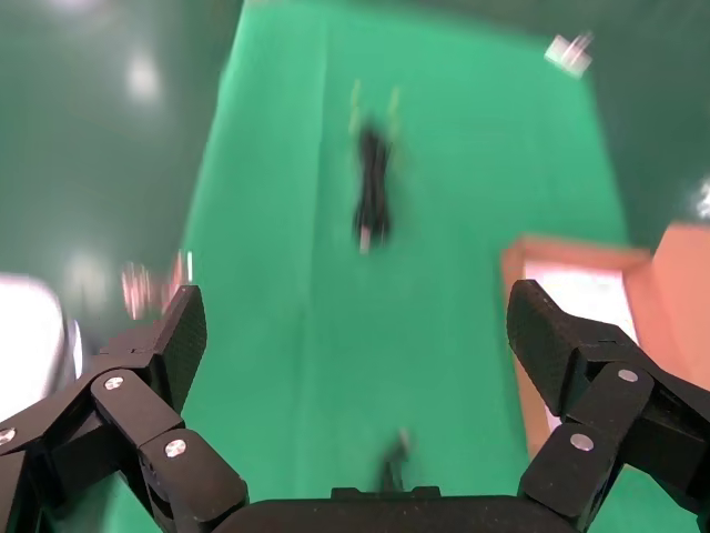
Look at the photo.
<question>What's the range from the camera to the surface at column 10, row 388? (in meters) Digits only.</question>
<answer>0.430</answer>
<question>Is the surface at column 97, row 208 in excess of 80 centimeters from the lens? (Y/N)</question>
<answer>N</answer>
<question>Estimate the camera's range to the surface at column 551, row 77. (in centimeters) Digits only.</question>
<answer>87.2</answer>
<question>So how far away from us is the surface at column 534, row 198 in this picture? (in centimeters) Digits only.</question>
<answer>70.6</answer>
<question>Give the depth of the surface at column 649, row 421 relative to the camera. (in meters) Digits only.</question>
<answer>0.099</answer>
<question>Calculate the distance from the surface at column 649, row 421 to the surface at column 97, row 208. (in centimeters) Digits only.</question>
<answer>58.1</answer>
